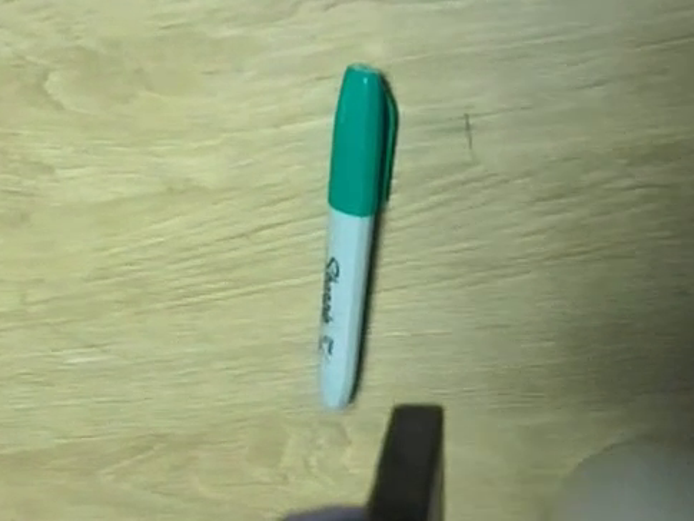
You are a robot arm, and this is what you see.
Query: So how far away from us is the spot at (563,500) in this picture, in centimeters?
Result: Estimated at 41.5 centimeters.
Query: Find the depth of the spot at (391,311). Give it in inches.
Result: About 16.7 inches.
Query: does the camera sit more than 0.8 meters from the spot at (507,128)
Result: nope
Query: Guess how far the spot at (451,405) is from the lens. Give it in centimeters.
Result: The spot at (451,405) sits about 43.4 centimeters away.
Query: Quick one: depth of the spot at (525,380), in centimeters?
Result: About 42.1 centimeters from the camera.
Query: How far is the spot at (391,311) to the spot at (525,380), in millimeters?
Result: They're about 61 millimeters apart.
